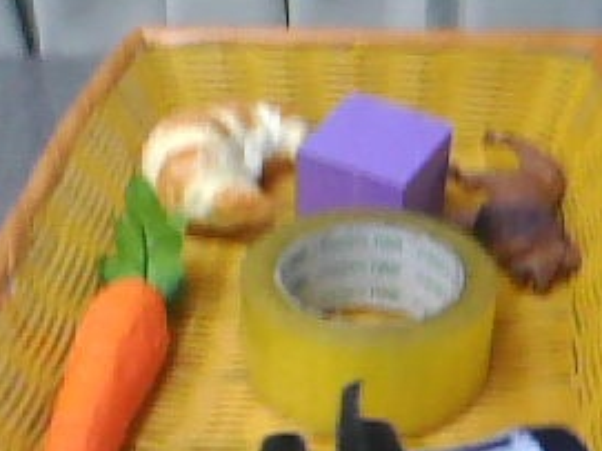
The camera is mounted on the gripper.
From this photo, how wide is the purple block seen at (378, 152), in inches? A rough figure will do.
3
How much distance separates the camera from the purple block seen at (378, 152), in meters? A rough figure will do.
0.53
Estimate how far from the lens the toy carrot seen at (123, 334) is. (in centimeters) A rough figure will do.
46
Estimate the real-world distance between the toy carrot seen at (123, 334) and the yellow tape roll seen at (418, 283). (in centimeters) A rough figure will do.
14
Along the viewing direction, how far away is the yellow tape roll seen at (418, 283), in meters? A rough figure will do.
0.51
